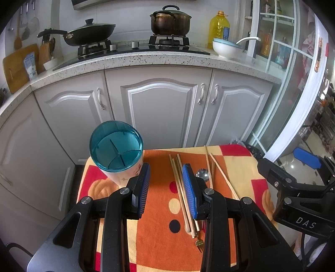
- pixel (99, 189) distance to camera: 31 centimetres
- depth margin pixel (230, 140) over pixel (168, 104): 25 centimetres
- nearest to cam (pixel (178, 138)|pixel (138, 83)): pixel (138, 83)
- pixel (178, 138) to pixel (107, 172) straight line: 55 centimetres
